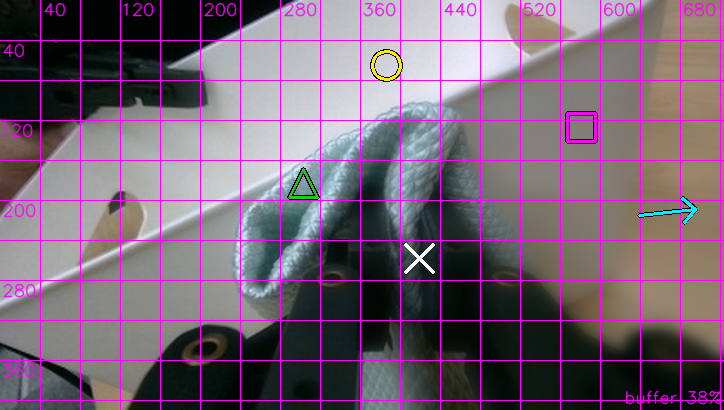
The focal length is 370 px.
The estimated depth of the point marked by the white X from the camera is 3.5 inches.
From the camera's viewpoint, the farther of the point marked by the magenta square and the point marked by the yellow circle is the point marked by the yellow circle.
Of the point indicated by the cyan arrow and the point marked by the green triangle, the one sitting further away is the point indicated by the cyan arrow.
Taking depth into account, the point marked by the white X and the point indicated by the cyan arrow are 7.9 inches apart.
